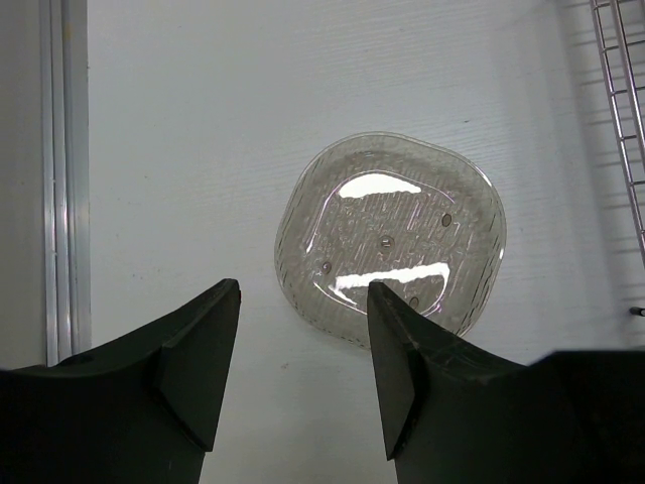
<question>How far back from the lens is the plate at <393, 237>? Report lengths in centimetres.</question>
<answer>28.0 centimetres</answer>
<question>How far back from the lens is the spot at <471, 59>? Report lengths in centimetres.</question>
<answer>28.9 centimetres</answer>
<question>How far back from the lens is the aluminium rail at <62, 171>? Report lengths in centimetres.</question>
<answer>35.5 centimetres</answer>
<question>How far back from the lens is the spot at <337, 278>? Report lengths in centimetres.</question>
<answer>28.3 centimetres</answer>
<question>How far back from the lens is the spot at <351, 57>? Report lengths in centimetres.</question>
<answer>30.4 centimetres</answer>
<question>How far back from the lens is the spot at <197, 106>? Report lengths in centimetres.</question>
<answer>32.1 centimetres</answer>
